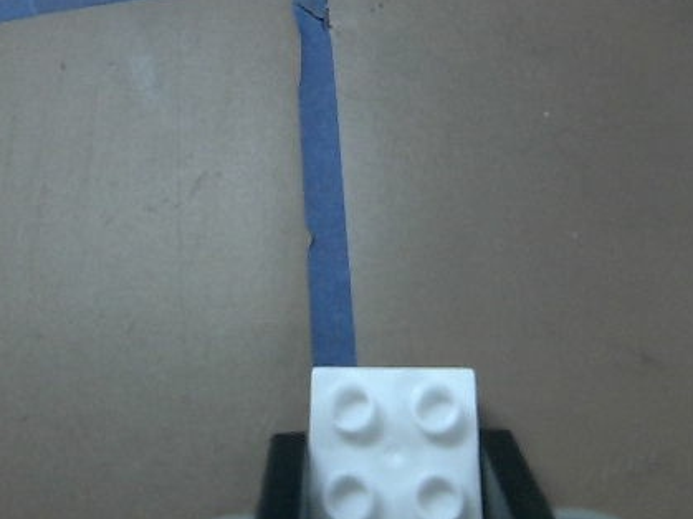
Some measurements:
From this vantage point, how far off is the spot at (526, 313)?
Depth: 0.172 m.

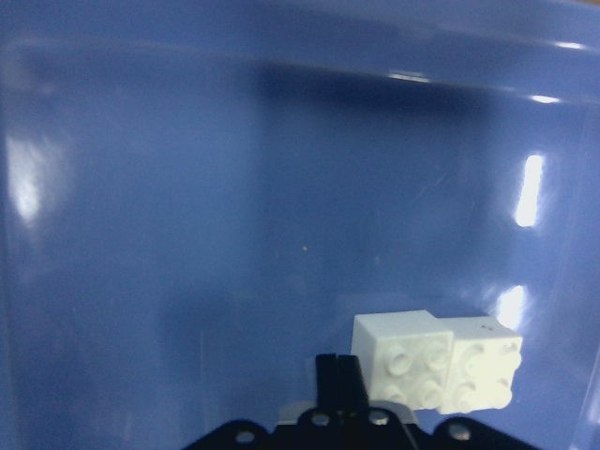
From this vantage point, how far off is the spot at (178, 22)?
Depth: 0.117 m.

